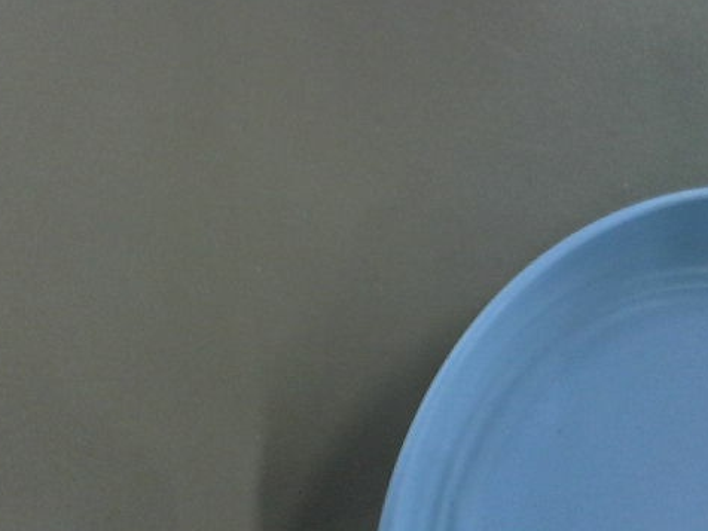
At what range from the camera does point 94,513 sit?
0.17 meters

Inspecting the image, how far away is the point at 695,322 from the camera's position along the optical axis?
0.19 m

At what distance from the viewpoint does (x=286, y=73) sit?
0.615 ft

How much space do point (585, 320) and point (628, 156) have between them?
0.175 feet

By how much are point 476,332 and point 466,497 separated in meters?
0.04

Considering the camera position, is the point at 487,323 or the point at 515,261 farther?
the point at 515,261

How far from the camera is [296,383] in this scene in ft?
0.58

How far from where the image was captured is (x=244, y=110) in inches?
7.24

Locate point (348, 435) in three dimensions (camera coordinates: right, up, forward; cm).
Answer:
(-0.1, -4.3, 17.7)

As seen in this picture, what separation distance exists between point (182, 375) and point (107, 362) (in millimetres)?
18

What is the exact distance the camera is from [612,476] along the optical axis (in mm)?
181

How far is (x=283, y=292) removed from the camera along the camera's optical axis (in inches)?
7.05

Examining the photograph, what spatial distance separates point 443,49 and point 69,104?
10.4cm

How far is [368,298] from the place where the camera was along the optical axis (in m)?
0.18

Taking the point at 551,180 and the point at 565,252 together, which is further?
the point at 551,180

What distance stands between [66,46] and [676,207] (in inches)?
6.38

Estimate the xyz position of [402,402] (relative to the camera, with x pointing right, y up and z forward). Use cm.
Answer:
(1.2, -3.5, 18.0)

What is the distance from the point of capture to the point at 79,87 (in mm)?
178

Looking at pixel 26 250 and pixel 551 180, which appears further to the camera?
pixel 551 180

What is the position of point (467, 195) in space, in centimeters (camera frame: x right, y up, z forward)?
(3.1, 1.9, 19.1)

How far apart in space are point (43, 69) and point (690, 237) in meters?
0.17
